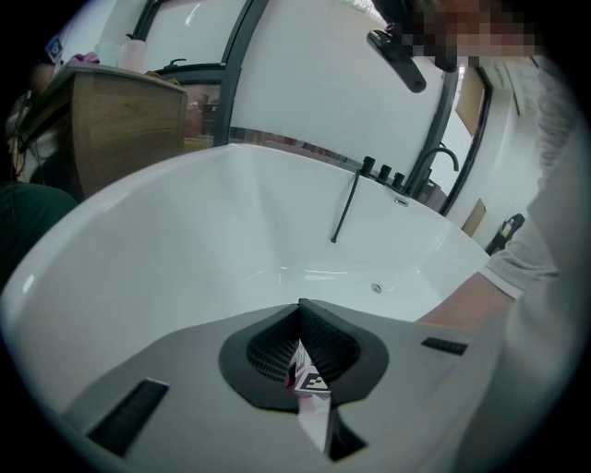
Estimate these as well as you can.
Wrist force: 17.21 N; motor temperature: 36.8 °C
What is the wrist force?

The wrist force is 17.21 N.

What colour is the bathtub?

White

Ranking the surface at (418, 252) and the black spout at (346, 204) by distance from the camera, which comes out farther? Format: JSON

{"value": "surface at (418, 252)"}

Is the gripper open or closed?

Closed, with its tips together

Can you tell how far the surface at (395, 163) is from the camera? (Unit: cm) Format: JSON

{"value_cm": 79.7}

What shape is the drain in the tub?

Round

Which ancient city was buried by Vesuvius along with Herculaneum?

Pompeii

